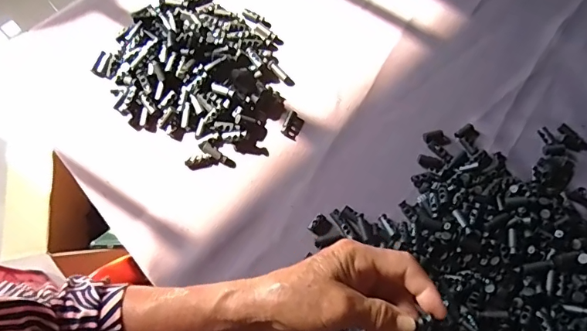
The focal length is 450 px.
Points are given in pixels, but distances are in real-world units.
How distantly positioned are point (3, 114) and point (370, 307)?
3.572 ft

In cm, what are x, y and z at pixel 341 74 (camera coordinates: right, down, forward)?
(5.0, -9.3, 45.7)

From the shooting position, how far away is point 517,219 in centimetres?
38.8

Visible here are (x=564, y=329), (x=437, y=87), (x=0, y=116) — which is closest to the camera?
(x=564, y=329)

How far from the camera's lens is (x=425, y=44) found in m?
0.464

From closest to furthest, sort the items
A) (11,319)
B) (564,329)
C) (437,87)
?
(11,319), (564,329), (437,87)

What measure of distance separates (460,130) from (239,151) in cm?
21.5

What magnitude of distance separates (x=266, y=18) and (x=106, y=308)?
12.47 inches

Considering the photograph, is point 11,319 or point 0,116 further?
point 0,116

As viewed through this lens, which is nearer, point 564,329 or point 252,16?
point 564,329

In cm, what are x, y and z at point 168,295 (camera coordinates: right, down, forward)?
(-8.8, 9.1, 31.5)

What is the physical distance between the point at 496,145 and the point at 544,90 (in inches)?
3.31

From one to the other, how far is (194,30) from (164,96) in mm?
72

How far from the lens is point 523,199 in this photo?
392 millimetres

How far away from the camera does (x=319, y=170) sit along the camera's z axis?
16.69 inches

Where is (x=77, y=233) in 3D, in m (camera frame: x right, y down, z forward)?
(-0.366, 0.115, 0.756)

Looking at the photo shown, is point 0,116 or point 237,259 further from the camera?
point 0,116

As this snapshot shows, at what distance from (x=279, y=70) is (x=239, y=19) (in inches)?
2.83

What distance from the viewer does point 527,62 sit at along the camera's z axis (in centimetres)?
46.2

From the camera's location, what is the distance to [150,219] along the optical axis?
411mm

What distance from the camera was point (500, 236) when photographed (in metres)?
0.386

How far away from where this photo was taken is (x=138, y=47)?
44.0cm

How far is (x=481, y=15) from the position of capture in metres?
0.477
